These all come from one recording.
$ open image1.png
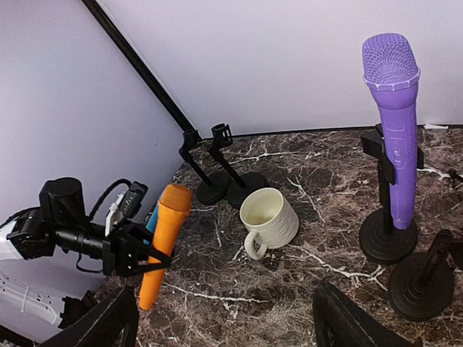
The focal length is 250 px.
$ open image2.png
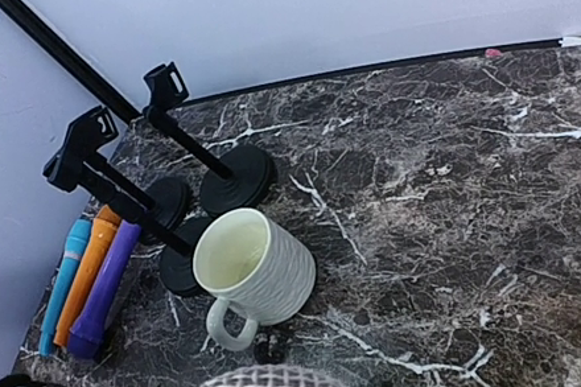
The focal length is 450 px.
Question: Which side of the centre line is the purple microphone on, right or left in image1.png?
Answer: right

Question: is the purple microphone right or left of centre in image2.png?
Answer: left

